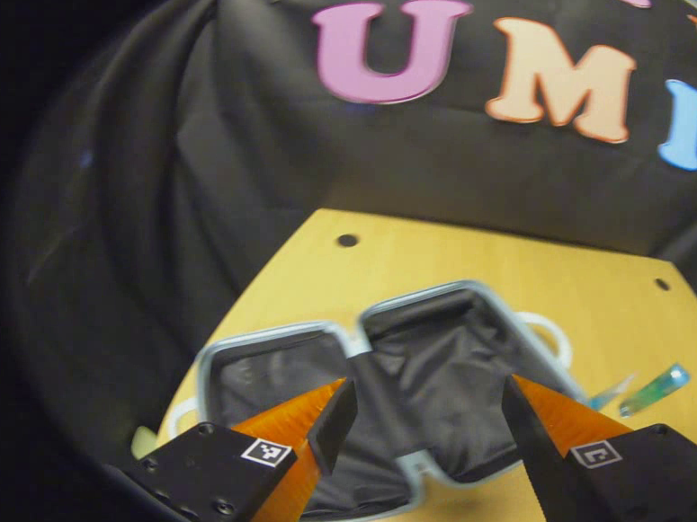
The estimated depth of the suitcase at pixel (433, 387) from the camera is 13.1 inches.
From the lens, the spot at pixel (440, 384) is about 13.2 inches away.
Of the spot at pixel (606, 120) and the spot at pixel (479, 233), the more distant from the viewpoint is the spot at pixel (479, 233).
